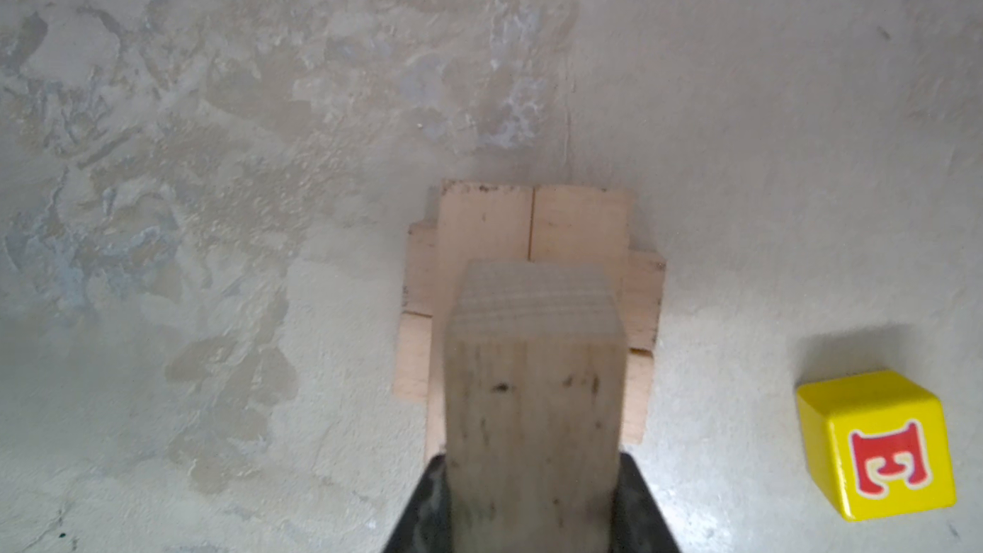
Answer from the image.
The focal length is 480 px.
Lining my fingers up with the lettered yellow block located at (873, 428) takes a sideways move of 9 cm right.
From the viewpoint of this photo, the lettered yellow block located at (873, 428) is 13 cm away.
